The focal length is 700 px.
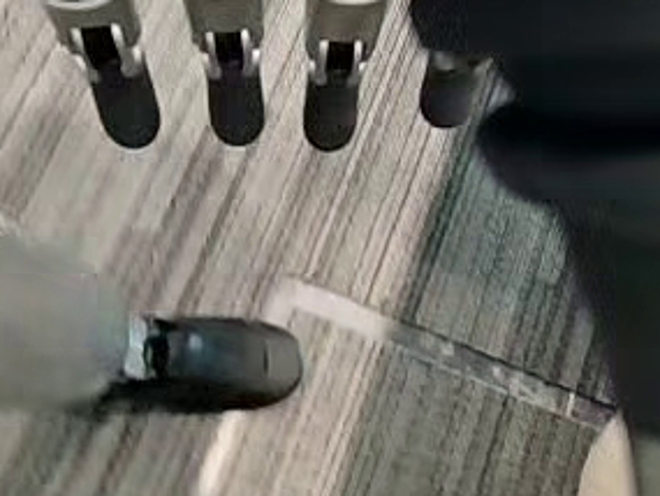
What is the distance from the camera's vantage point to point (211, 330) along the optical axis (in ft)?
1.517

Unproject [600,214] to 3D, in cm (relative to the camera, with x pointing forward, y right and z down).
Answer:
(6.5, 2.4, -0.3)

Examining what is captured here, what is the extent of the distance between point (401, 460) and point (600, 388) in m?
0.158

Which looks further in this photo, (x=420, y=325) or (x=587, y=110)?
(x=420, y=325)

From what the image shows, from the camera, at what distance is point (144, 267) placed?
1.669 ft

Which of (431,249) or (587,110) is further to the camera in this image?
(431,249)

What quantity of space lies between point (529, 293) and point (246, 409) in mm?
230

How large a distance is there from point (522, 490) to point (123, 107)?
18.05 inches

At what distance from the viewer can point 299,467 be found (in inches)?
19.92

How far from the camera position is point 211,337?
458 mm

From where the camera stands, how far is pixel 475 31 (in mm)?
65

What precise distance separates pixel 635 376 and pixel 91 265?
1.552ft

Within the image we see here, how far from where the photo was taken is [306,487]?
0.505 m

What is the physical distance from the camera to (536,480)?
1.736 feet

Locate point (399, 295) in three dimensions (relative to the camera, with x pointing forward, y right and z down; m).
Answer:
(0.539, 0.051, 0.034)

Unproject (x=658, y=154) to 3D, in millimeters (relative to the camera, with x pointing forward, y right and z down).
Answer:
(60, 27, -8)

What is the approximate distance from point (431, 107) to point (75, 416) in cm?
40.3

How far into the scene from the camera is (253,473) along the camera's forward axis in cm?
50.0

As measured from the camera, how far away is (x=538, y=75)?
6.4cm

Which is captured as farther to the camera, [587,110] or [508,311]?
[508,311]

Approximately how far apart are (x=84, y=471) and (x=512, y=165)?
480 mm
